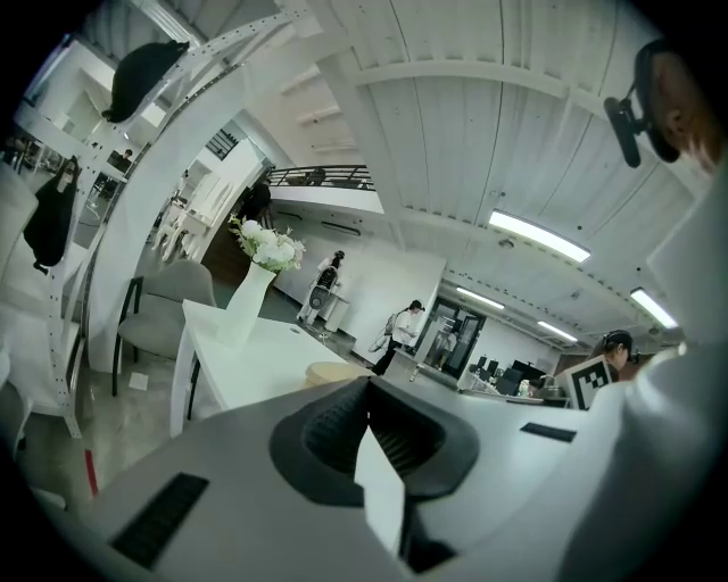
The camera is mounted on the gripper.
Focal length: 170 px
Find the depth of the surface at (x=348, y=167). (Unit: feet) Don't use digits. Thirteen feet
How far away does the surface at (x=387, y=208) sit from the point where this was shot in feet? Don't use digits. Nine feet
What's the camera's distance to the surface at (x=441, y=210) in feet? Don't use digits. Eight feet
